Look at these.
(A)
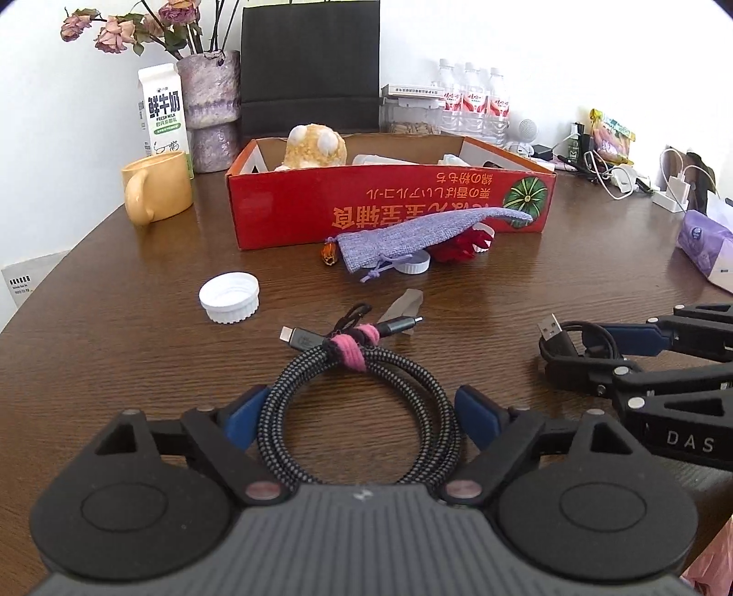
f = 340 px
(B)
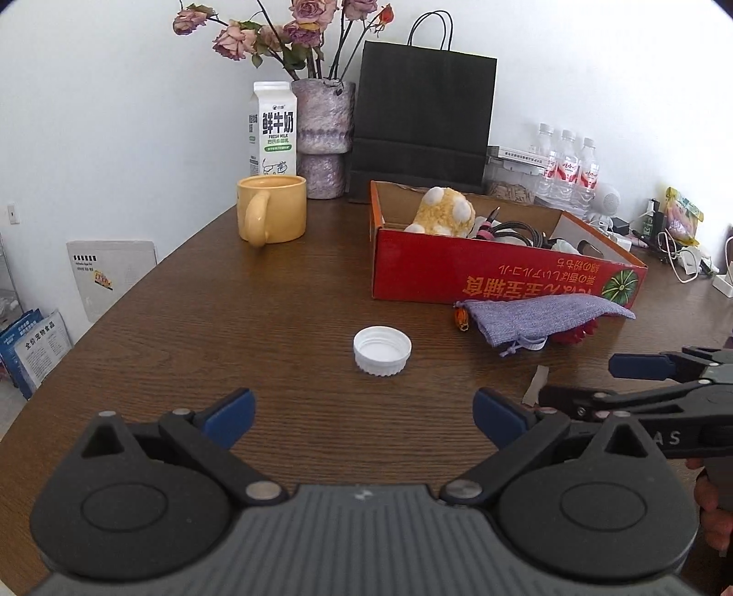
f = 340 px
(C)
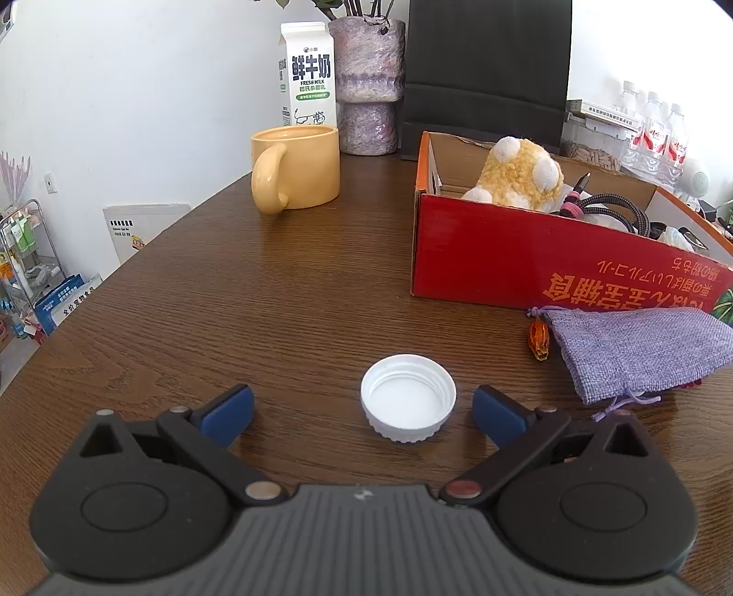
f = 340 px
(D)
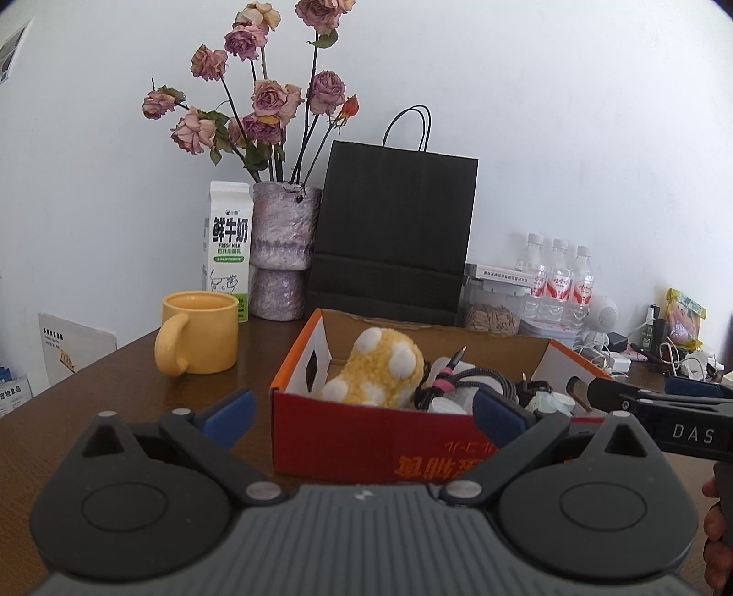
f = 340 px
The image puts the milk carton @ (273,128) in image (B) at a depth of fifty-three centimetres.
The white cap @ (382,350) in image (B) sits twenty-four centimetres from the camera.
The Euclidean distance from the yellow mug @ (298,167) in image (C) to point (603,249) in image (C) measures twenty-seven centimetres.
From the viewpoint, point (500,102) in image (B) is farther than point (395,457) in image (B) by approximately forty-four centimetres.
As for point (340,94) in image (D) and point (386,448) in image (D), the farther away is point (340,94) in image (D).
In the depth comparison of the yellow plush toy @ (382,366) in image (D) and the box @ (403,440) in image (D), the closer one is the box.
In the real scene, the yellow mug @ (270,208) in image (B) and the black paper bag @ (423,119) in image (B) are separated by thirty-six centimetres, point to point.
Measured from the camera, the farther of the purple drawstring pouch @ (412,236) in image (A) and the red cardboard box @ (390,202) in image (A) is the red cardboard box.
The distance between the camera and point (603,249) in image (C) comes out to seventeen centimetres.
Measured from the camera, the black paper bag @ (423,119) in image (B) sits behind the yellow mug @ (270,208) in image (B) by sixteen centimetres.
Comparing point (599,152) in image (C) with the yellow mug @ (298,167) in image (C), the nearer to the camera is the yellow mug @ (298,167) in image (C).
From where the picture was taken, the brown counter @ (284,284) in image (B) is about thirty-five centimetres away.
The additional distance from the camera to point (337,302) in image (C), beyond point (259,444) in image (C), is eight centimetres.
